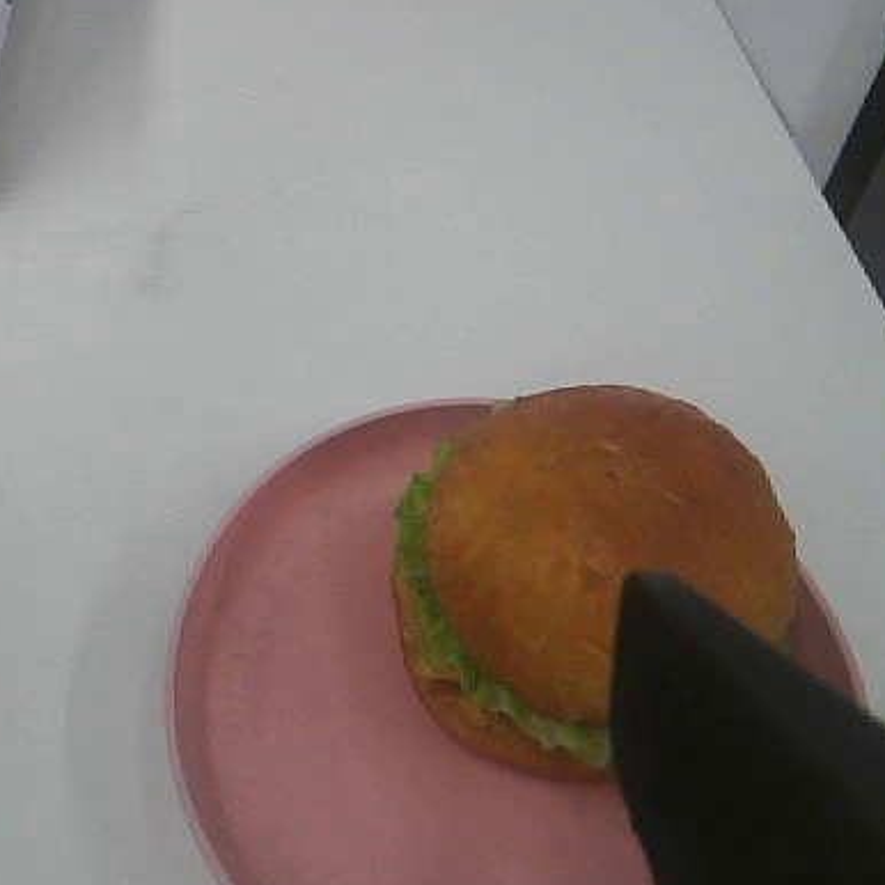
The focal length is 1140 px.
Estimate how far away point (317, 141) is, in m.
0.57
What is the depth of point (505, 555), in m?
0.30
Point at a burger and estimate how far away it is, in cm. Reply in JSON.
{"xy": [592, 546], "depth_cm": 29.4}
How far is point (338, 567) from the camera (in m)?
0.40
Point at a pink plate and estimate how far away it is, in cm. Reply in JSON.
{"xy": [294, 718], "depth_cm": 36.4}
